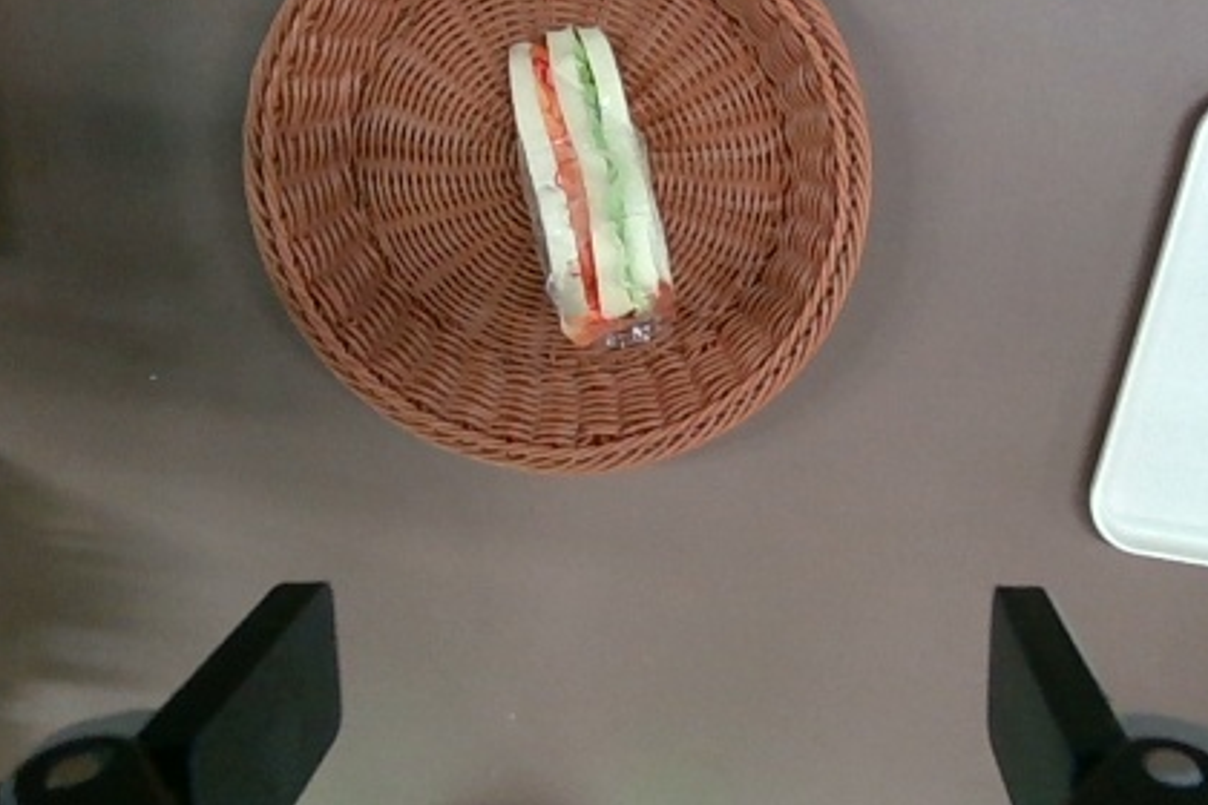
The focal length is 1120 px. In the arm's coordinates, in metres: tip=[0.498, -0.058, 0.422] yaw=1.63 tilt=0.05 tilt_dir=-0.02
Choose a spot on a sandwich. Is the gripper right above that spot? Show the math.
Sandwich: at (585, 156)
Spot straight below the gripper: (729, 178)
Offset right in the image ≈ -0.062 m
Offset up in the image ≈ 0.021 m
Image right, in the arm's axes = (cos(yaw), sin(yaw)) = (cos(1.63), sin(1.63)) = (-0.059, 0.998)
Image up, in the arm's axes = (-sin(yaw), cos(yaw)) = (-0.998, -0.059)
Move = offset right * image right + offset up * image up = -0.062 * (-0.059, 0.998) + 0.021 * (-0.998, -0.059) = (-0.017, -0.063) m
Goal = tip + move = (0.498, -0.058) + (-0.017, -0.063) = (0.481, -0.121) m
Distance to move = sqrt((-0.017)^2 + (-0.063)^2) = 0.065 m
Lined up (within 0.02 m)? 0.065 >= 0.02, so no
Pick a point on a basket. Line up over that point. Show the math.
Basket: at (386, 185)
Spot straight below the gripper: (729, 178)
Offset right in the image ≈ -0.173 m
Offset up in the image ≈ -0.003 m
Image right, in the arm's axes = (cos(yaw), sin(yaw)) = (cos(1.63), sin(1.63)) = (-0.059, 0.998)
Image up, in the arm's axes = (-sin(yaw), cos(yaw)) = (-0.998, -0.059)
Move = offset right * image right + offset up * image up = -0.173 * (-0.059, 0.998) + (-0.003) * (-0.998, -0.059) = (0.013, -0.172) m
Goal = tip + move = (0.498, -0.058) + (0.013, -0.172) = (0.511, -0.230) m
Distance to move = sqrt(0.013^2 + (-0.172)^2) = 0.172 m
Already lined up (within 0.02 m)? 0.172 >= 0.02, so no
